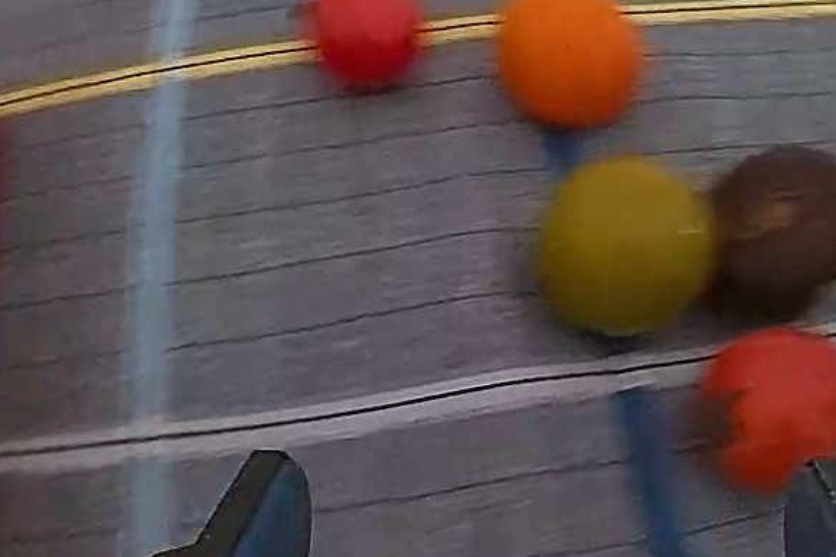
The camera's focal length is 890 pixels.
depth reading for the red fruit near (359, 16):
21 cm.
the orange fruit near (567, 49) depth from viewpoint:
21 cm.
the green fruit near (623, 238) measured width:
3 cm.
